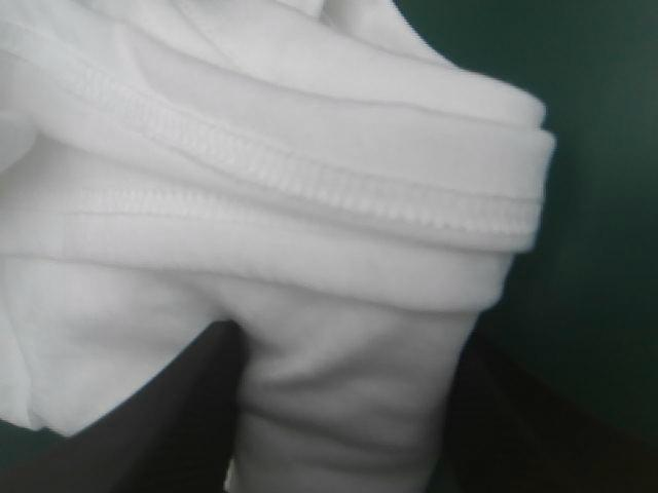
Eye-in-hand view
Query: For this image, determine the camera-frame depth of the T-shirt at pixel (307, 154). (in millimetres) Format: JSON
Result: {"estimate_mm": 89}
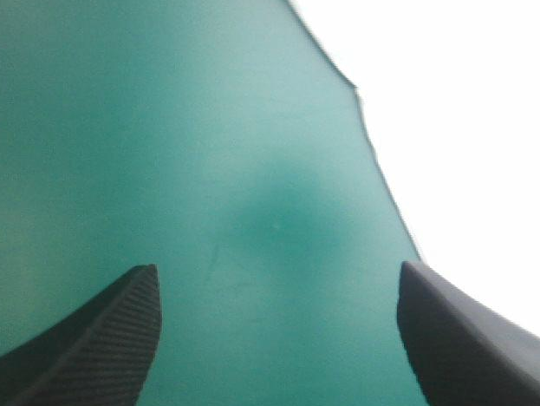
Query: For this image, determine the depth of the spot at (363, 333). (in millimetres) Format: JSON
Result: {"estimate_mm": 250}
